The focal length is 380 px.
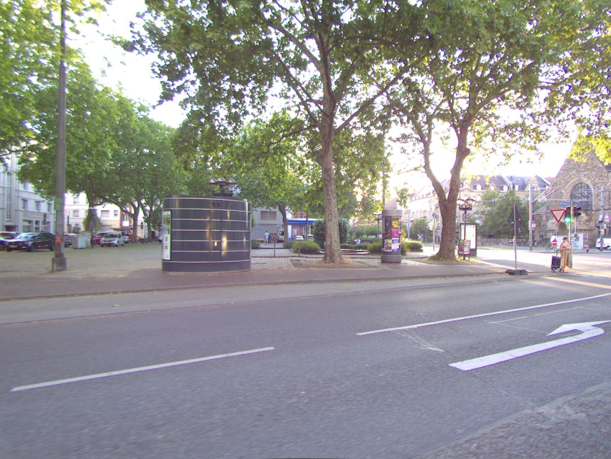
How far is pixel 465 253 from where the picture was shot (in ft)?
79.0

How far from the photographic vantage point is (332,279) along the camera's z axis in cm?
1374

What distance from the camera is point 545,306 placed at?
800cm

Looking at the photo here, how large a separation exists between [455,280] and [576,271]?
24.0ft

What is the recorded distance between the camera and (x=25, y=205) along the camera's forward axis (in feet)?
199

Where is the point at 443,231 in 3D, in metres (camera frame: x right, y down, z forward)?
(8.15, 0.12, 22.21)

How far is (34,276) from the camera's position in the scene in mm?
12034

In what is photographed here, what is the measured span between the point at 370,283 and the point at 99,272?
30.6 feet

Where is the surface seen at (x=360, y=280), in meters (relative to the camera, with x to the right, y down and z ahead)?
(1.97, 1.74, 13.43)

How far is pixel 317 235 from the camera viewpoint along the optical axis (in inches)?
1506

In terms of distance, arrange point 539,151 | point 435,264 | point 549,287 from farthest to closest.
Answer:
point 539,151
point 435,264
point 549,287

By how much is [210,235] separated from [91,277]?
4.00 m

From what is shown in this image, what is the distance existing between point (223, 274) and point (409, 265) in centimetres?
878

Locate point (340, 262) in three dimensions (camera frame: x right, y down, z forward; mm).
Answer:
(1673, 1540, 17953)

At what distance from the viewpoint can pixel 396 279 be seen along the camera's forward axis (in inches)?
530

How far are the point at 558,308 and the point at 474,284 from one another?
14.0ft

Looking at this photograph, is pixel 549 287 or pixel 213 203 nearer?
pixel 549 287

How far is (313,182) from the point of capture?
25.8 m

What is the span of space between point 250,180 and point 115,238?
25045 millimetres

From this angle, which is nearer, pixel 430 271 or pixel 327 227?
pixel 430 271

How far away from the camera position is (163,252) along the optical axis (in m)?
13.8

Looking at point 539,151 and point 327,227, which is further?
point 539,151

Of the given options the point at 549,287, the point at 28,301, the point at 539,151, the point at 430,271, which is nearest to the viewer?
the point at 28,301
